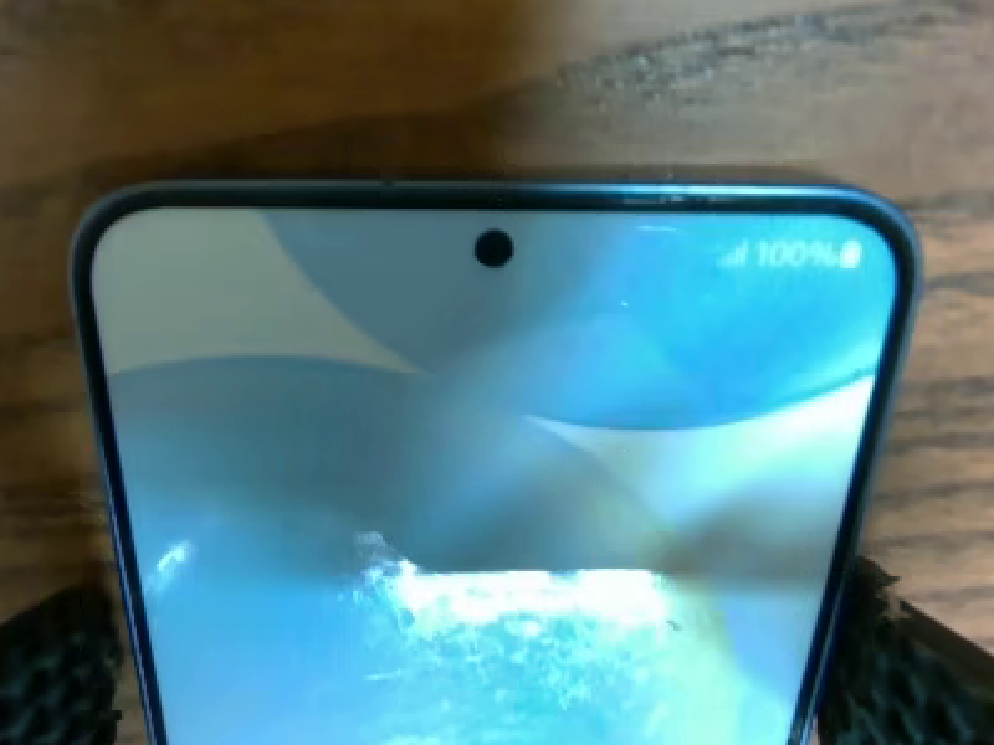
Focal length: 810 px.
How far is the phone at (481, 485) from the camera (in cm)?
8.3
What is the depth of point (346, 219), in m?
0.073
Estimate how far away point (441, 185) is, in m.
0.075
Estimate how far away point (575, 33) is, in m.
0.073
